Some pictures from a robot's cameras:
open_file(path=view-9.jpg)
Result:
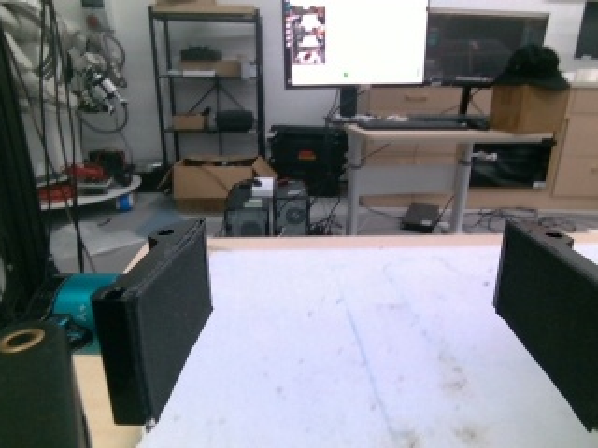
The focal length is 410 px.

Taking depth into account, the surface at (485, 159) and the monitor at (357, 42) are 1.6 m apart.
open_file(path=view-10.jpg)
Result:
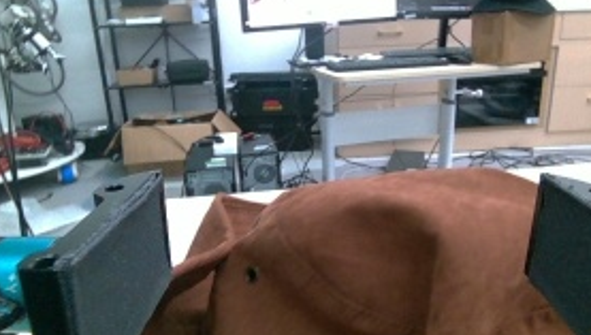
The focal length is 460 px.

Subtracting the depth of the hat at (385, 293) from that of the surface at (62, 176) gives 2.5 m.
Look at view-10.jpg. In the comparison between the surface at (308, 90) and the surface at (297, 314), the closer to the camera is the surface at (297, 314).
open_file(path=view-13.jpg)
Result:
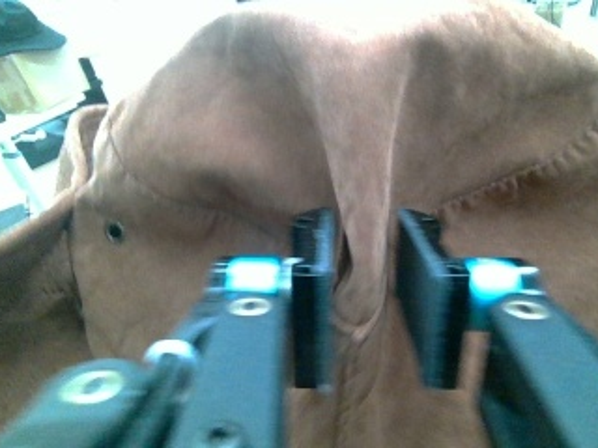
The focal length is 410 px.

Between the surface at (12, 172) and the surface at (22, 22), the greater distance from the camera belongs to the surface at (12, 172).
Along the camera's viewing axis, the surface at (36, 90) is 1.4 m out.
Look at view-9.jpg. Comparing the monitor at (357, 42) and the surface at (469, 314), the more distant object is the monitor at (357, 42).
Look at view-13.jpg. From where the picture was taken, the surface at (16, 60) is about 1.3 m away.
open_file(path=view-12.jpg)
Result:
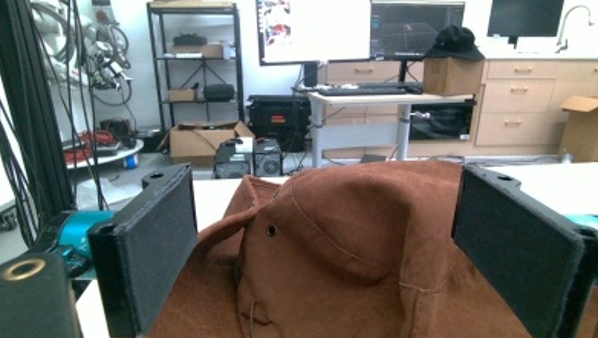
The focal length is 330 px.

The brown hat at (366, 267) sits 0.2 m from the camera.
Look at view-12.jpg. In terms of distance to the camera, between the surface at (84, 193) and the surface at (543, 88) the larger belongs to the surface at (543, 88).
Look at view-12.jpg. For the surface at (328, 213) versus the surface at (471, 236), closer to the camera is the surface at (471, 236).
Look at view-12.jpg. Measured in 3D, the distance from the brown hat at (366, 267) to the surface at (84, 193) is 2.4 m.
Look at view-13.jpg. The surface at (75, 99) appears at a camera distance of 1.5 m.
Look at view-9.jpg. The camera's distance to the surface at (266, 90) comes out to 3.2 m.
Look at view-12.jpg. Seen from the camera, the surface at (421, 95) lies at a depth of 1.7 m.
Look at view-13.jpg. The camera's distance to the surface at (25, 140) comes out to 2.5 m.
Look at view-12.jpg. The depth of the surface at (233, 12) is 2.8 m.
